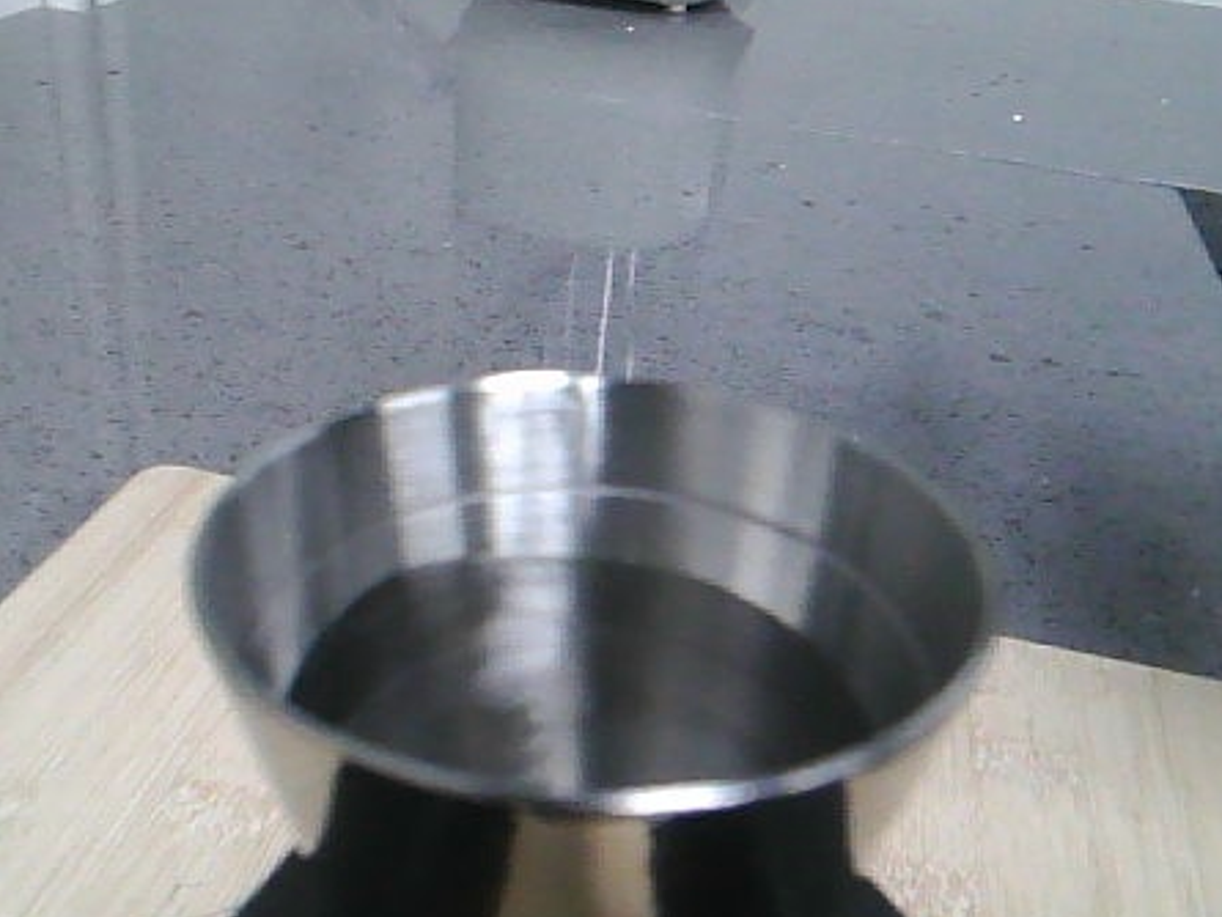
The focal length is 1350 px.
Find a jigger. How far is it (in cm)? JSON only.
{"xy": [583, 654], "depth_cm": 10.6}
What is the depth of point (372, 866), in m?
0.074
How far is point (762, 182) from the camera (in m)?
0.646
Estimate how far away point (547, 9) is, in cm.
92.4
